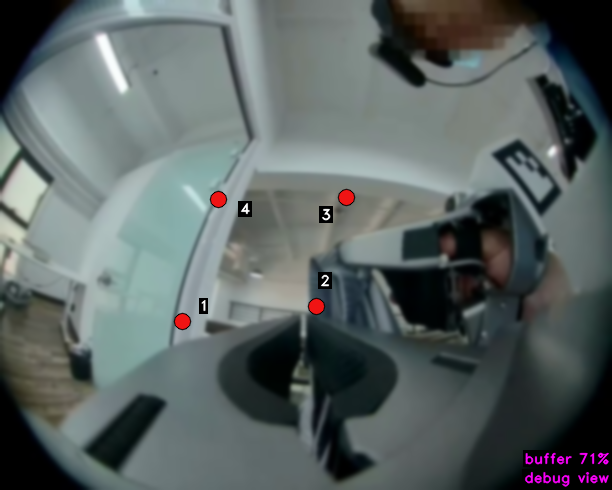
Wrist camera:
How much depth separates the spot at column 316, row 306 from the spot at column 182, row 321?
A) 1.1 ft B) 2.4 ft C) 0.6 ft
A
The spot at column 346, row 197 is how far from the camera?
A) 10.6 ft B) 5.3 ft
A
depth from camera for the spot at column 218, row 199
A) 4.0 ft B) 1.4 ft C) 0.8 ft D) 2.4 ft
D
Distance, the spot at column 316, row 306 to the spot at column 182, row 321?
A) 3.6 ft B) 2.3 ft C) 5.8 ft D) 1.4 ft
B
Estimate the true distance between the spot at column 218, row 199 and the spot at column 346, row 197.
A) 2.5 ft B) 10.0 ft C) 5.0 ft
B
